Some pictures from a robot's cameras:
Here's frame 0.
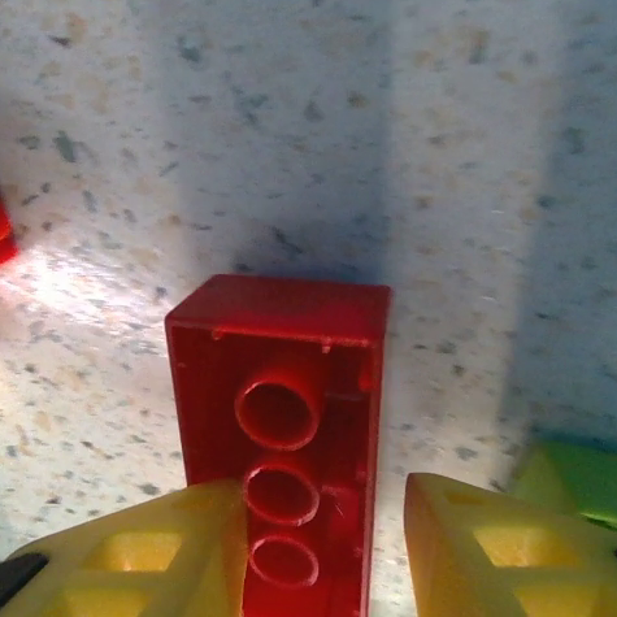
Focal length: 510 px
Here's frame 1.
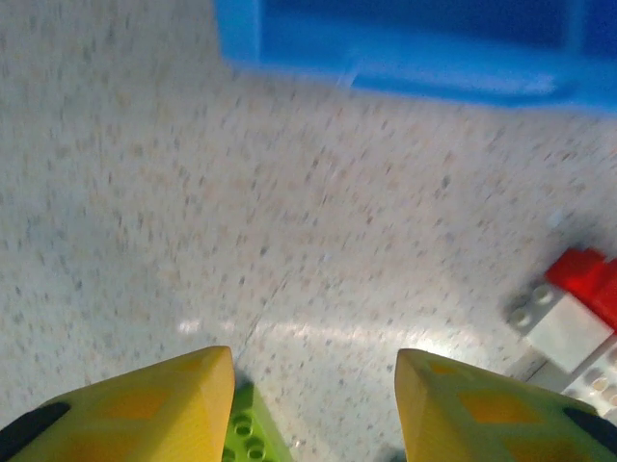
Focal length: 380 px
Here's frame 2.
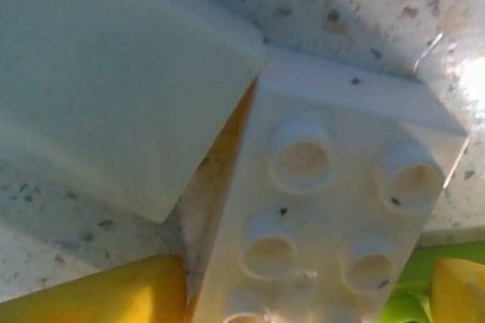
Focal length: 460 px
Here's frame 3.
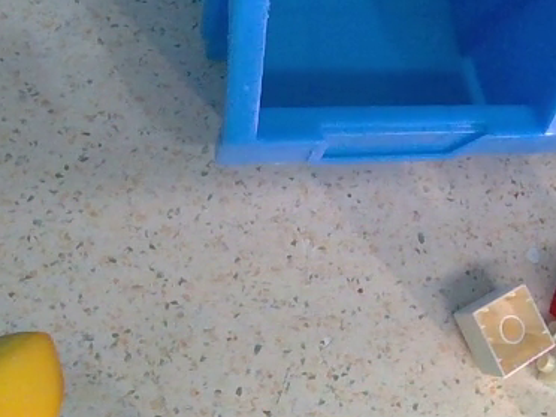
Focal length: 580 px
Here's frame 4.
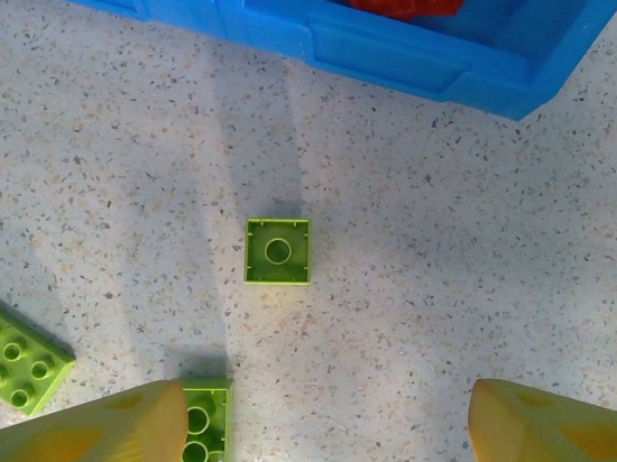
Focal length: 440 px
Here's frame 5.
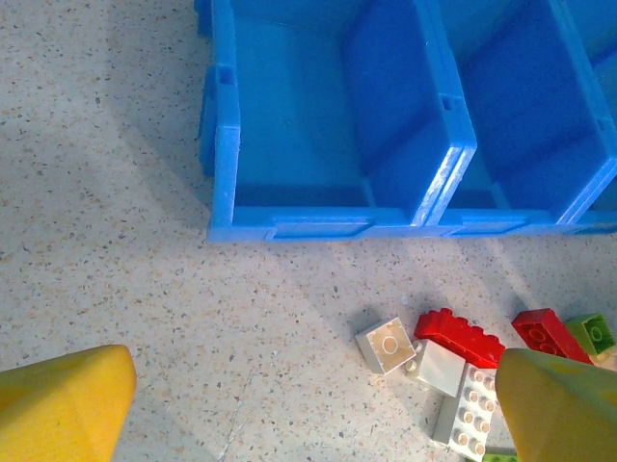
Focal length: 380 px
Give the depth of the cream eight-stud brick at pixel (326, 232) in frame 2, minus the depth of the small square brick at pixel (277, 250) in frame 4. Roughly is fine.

-144 mm

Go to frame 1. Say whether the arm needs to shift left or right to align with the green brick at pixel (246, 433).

Left

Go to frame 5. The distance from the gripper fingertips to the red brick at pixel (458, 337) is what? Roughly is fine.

234 mm

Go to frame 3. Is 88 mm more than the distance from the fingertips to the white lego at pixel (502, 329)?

Nope

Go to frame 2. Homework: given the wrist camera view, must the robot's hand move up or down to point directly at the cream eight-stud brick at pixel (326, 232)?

Up

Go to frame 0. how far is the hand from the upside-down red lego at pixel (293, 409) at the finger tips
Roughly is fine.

22 mm

